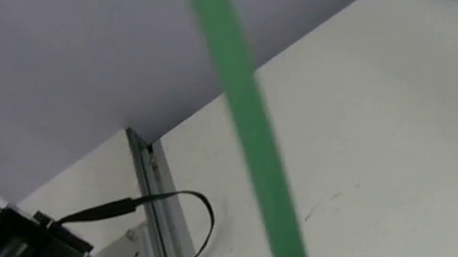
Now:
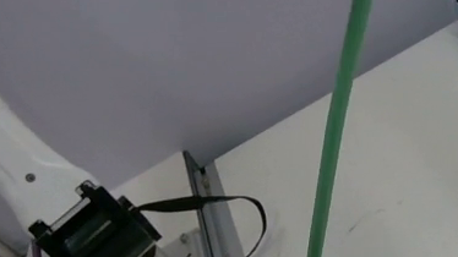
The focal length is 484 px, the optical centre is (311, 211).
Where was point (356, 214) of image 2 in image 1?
[312, 201]
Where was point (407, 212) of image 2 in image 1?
[366, 197]
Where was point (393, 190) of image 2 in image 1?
[351, 170]
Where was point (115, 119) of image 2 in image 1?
[41, 102]
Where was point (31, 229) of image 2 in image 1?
out of view
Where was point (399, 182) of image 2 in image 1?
[357, 161]
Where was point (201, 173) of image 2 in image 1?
[149, 152]
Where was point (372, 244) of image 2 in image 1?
[330, 236]
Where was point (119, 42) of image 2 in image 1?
[28, 15]
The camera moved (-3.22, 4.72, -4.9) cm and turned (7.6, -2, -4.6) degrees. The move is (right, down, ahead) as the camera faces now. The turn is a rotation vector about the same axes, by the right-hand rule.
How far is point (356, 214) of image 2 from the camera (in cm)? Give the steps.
In image 1: (312, 201)
Lens distortion: small
Corrected for the turn = (312, 201) rotated by (-7.6, 2, 4.6) degrees = (327, 266)
Parallax in y = 266 - 214 = 52 px
Pixels from centre = 266 - 211 = 55 px
Depth = (focal length * move down - pixels from centre * move ahead) / parallax = (484 * 4.72 - 55 * (-4.9)) / 52 = (2284.48 - (-269.5)) / 52 = 2553.98 / 52 = 49.1 cm
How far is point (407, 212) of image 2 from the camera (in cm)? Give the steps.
In image 1: (366, 197)
Lens distortion: small
Corrected for the turn = (366, 197) rotated by (-7.6, 2, 4.6) degrees = (382, 267)
Parallax in y = 267 - 212 = 55 px
Pixels from centre = 267 - 211 = 56 px
Depth = (focal length * move down - pixels from centre * move ahead) / parallax = (484 * 4.72 - 56 * (-4.9)) / 55 = (2284.48 - (-274.4)) / 55 = 2558.88 / 55 = 46.5 cm
